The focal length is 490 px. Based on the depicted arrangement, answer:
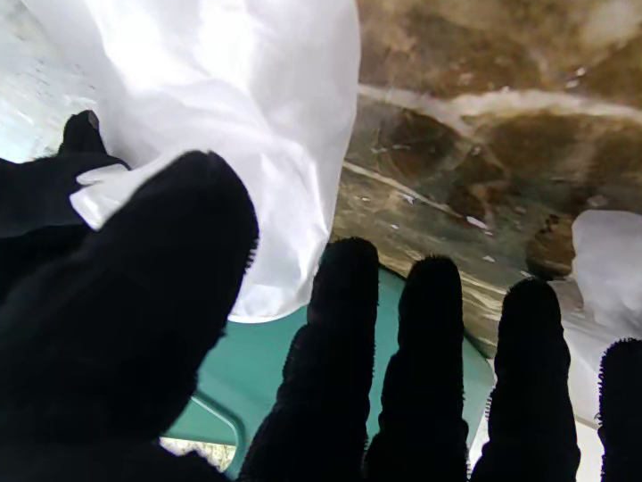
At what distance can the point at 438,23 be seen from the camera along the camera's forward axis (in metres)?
0.078

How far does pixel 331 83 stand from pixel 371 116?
0.79 inches

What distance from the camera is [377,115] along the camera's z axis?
0.114 metres

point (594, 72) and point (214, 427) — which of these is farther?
point (214, 427)

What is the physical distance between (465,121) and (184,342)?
68 mm

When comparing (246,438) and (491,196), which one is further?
(246,438)

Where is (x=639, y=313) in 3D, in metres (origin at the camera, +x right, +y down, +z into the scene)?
(0.077, 0.018, 0.109)

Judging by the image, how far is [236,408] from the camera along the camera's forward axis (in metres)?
0.225

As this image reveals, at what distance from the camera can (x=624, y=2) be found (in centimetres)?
5.7

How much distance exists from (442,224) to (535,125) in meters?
0.071

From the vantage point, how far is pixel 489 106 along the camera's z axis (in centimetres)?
9.0

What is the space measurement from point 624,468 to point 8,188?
7.12 inches

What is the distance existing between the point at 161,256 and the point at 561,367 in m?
0.094

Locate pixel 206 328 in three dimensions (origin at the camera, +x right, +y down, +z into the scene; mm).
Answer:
(-16, 13, 73)

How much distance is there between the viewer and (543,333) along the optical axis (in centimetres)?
11.5

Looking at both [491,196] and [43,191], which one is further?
[43,191]

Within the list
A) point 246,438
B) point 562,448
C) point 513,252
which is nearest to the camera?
point 562,448

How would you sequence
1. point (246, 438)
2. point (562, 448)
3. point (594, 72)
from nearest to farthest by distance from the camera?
point (594, 72), point (562, 448), point (246, 438)

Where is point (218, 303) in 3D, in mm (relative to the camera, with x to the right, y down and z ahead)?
(-15, 9, 75)

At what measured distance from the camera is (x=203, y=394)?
23.4 centimetres

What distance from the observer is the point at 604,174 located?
0.088 metres

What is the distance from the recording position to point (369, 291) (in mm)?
124

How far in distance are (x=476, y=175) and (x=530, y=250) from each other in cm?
4.0
